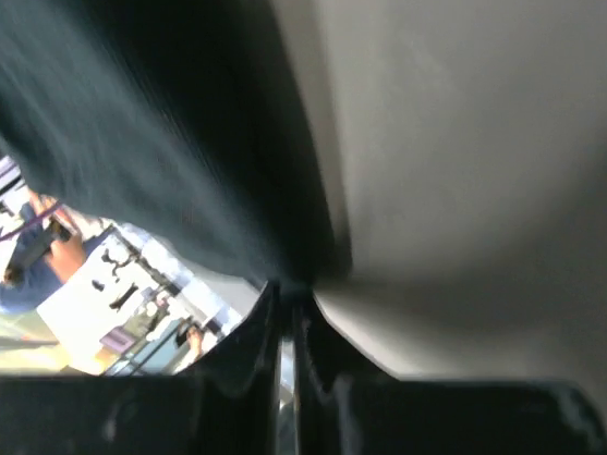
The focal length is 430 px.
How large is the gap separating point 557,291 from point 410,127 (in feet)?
0.120

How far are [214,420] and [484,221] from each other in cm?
5.4

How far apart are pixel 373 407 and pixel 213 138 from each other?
0.084 m

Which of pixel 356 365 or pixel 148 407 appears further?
pixel 356 365

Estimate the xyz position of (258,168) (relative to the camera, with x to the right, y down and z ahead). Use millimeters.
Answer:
(-11, -15, 109)

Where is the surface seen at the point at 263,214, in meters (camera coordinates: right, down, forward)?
(-0.011, -0.003, 0.116)

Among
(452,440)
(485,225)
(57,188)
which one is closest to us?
(452,440)

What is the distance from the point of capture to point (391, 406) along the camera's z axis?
0.033m

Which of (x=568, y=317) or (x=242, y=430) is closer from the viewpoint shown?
(x=242, y=430)

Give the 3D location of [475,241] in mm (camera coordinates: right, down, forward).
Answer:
(30, 2, 75)

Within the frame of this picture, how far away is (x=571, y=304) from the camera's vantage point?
70mm

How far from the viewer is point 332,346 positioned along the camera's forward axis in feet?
0.296

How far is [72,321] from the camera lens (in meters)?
1.879

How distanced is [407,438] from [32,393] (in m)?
0.029

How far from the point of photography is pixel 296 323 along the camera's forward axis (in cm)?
10.9

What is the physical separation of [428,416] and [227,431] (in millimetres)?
20

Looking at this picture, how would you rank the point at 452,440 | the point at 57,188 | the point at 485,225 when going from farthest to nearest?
1. the point at 57,188
2. the point at 485,225
3. the point at 452,440

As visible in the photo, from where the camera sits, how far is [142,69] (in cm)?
9.5

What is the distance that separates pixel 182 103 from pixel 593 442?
9.4 centimetres

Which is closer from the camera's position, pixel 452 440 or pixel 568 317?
pixel 452 440

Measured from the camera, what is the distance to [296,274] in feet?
0.423

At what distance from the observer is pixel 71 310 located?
186.2cm

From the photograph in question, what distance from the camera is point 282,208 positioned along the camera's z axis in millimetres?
116
